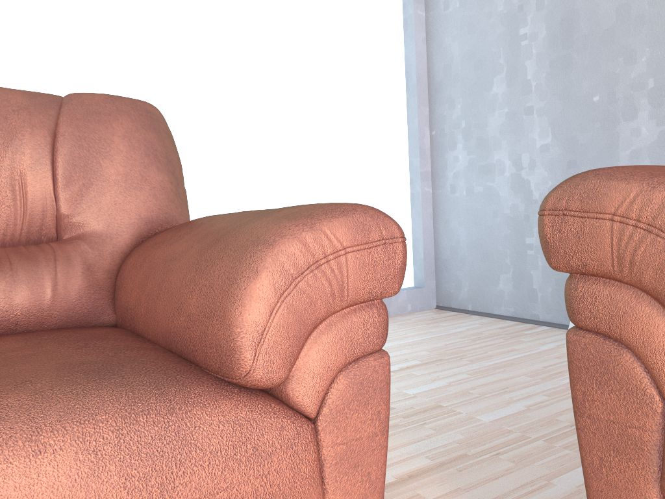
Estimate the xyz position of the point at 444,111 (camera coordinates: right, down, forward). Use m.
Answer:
(0.66, -0.81, 3.37)

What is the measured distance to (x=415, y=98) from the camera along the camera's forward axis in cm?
345

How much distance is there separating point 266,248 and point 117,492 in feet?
1.00

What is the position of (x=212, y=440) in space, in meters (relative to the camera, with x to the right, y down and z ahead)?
(-0.13, 0.21, 0.64)

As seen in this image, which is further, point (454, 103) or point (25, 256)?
point (454, 103)

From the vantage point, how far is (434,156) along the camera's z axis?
3474mm

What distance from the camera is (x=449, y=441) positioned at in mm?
1512

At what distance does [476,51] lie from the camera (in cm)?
314

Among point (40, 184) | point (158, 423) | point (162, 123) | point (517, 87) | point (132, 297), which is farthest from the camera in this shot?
point (517, 87)

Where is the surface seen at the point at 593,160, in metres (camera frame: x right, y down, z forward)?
(1.18, -0.40, 2.61)

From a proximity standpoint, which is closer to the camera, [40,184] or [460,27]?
[40,184]

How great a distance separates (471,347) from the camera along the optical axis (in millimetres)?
2522

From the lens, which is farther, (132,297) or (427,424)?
(427,424)

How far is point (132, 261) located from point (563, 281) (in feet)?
7.38

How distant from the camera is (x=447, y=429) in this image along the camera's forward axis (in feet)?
5.24

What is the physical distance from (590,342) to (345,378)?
1.09 ft

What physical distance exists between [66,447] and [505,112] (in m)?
2.85

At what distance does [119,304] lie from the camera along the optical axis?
3.62 feet

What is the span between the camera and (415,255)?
11.6ft

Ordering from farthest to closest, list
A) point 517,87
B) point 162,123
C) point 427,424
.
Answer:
point 517,87
point 427,424
point 162,123

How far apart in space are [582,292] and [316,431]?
40 centimetres

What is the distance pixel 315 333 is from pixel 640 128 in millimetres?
2227

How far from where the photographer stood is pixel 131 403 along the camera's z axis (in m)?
0.63
